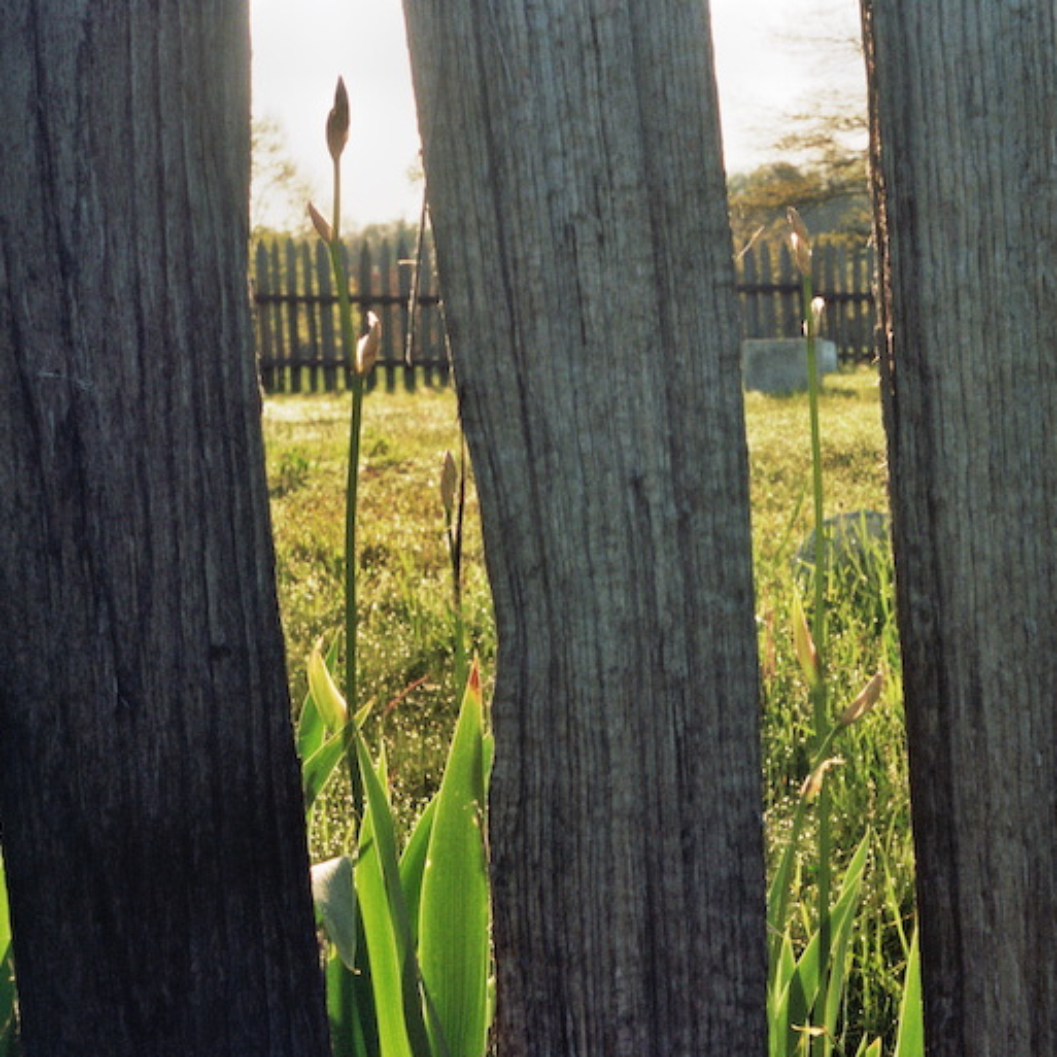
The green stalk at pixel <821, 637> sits 99.2 centimeters from the camera.
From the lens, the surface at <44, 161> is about 82.7 centimeters away.
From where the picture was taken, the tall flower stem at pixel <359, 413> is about 83.8 centimeters away.
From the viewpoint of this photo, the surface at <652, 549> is 84.7 centimeters away.
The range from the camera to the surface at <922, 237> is 85.3 centimeters.
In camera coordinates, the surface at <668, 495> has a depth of 84.6 centimeters.
